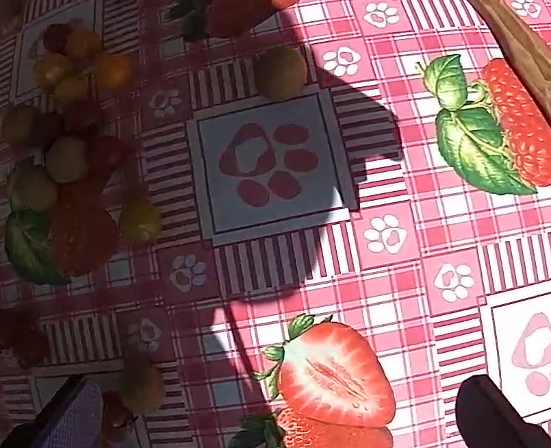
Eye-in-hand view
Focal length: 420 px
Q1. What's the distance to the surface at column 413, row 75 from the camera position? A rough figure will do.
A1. 20 cm

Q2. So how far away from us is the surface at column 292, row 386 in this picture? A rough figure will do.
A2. 19 cm

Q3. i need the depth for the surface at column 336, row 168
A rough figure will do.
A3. 20 cm

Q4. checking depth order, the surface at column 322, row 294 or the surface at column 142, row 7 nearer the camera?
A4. the surface at column 322, row 294

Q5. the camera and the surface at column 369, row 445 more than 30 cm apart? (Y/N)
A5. N

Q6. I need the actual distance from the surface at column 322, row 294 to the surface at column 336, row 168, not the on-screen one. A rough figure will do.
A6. 6 cm

